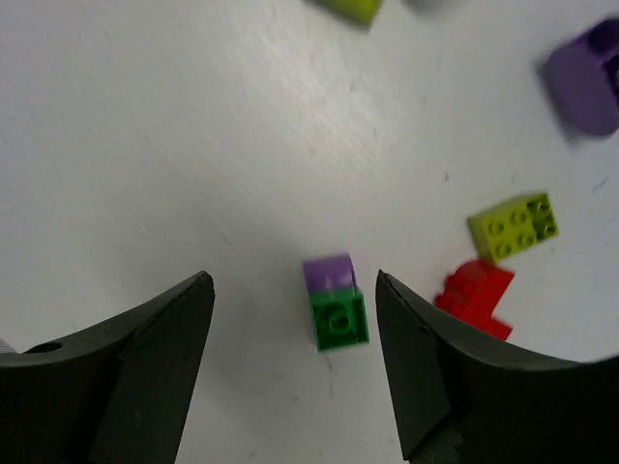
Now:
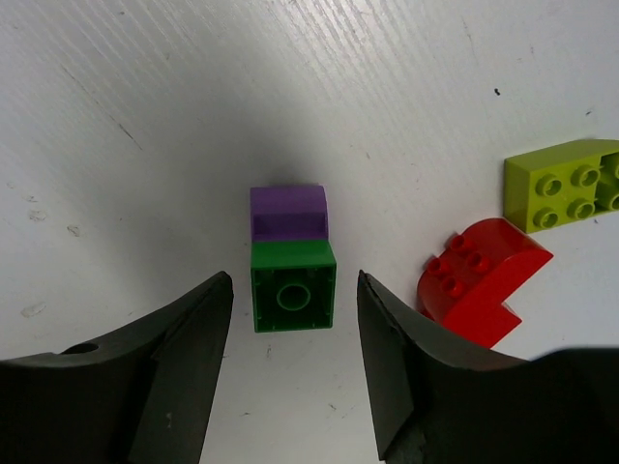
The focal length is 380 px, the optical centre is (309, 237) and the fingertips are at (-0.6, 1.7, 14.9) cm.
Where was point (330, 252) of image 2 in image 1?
[359, 291]
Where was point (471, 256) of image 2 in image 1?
[459, 285]
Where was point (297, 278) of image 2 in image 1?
[340, 311]
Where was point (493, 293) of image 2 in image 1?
[482, 308]
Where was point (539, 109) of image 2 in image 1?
[478, 182]
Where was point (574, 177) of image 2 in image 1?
[511, 219]
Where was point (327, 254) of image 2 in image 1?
[357, 292]
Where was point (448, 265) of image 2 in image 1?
[448, 296]
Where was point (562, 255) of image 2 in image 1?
[524, 274]
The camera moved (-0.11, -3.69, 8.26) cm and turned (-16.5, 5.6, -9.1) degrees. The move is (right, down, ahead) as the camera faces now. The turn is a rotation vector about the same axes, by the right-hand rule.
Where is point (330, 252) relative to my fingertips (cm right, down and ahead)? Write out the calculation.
Same point in image 1: (359, 291)
Lens distortion: small
With the camera's turn undone = (359, 291) rotated by (16.5, -5.6, 9.1) degrees = (321, 185)
Shift in y = 185 - 252 = -67 px
Pixels from centre = 185 - 237 = -52 px
Depth = (focal length * move down - pixels from centre * move ahead) / shift = (380 * (-3.69) - (-52) * 8.26) / (-67) = (-1402.2 - (-429.52)) / (-67) = -972.68 / (-67) = 14.5 cm
Right of the camera = (x - centre x) * depth / focal length = (330 - 309) * 14.5 / 380 = 0.8 cm
Down from the camera = (y - centre y) * depth / focal length = (252 - 237) * 14.5 / 380 = 0.6 cm
Offset = (right, down, depth) - fingertips = (0.8, 0.6, 14.5) - (-0.6, 1.7, 14.9) = (1.4, -1.1, -0.4) cm
Between the fingers? maybe
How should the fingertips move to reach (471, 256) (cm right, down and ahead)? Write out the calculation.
Same point in image 1: (459, 285)
Lens distortion: small
With the camera's turn undone = (459, 285) rotated by (16.5, -5.6, 9.1) degrees = (417, 195)
Shift in y = 195 - 256 = -61 px
Pixels from centre = 195 - 237 = -42 px
Depth = (focal length * move down - pixels from centre * move ahead) / shift = (380 * (-3.69) - (-42) * 8.26) / (-61) = (-1402.2 - (-346.92)) / (-61) = -1055.28 / (-61) = 17.3 cm
Right of the camera = (x - centre x) * depth / focal length = (471 - 309) * 17.3 / 380 = 7.4 cm
Down from the camera = (y - centre y) * depth / focal length = (256 - 237) * 17.3 / 380 = 0.9 cm
Offset = (right, down, depth) - fingertips = (7.4, 0.9, 17.3) - (-0.6, 1.7, 14.9) = (8.0, -0.8, 2.4) cm
Between the fingers? no
